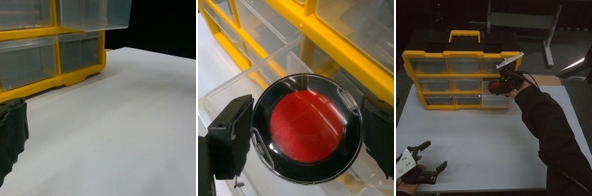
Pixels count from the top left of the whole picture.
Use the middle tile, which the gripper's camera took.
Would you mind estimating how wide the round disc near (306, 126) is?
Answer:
4.9 cm or so.
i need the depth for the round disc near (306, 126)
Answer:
Estimated at 8.2 cm.
